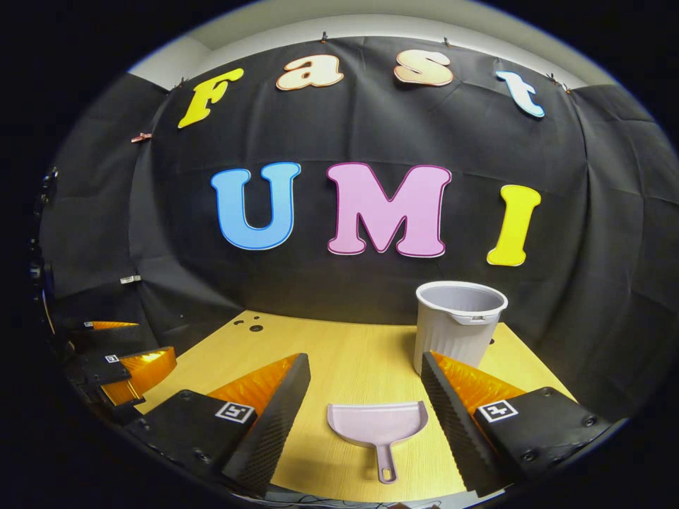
Depth to the point at x=208, y=177, please. [centimetres] Answer: It's about 65.5 centimetres away.
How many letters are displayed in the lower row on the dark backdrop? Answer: There are three letters in the lower row.
distance camera the pink dustpan located at x=378, y=430
[centimetres] Answer: It's about 30.1 centimetres away.
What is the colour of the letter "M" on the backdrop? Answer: The letter "M" is pink.
which of the bin located at x=456, y=325 and the desktop located at x=340, y=346 does the camera see from farther away Answer: My answer is the desktop.
Okay, the point at x=363, y=426 versus the point at x=453, y=406: which one's closer to the camera? Answer: Looks like the point at x=453, y=406.
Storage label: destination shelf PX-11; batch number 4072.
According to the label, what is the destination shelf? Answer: Shelf PX-11
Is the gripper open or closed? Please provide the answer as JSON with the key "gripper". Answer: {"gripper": "open"}
